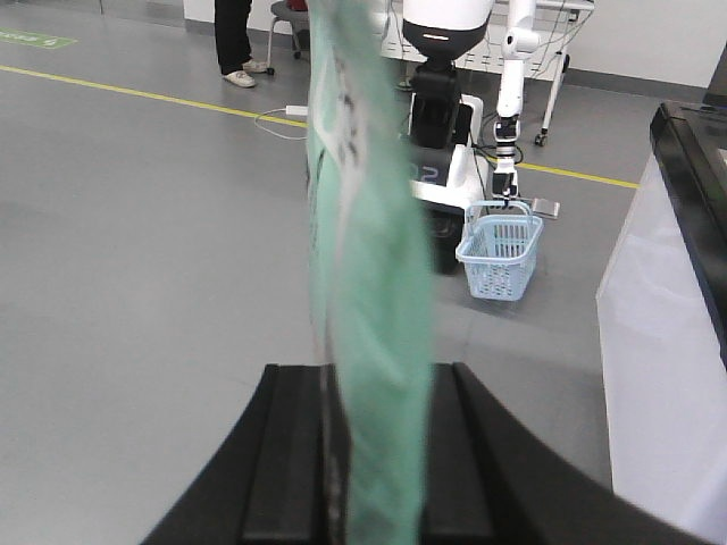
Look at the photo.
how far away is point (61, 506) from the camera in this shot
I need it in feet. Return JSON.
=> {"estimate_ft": 4}
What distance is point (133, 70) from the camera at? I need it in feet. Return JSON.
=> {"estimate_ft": 12}
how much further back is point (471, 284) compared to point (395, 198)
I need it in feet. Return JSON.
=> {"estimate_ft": 6}
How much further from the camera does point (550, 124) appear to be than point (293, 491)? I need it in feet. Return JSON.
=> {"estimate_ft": 11}
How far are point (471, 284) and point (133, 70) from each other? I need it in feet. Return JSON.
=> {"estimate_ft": 10}
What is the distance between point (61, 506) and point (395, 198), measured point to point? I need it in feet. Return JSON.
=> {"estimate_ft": 5}
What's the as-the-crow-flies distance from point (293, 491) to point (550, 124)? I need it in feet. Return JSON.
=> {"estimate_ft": 12}
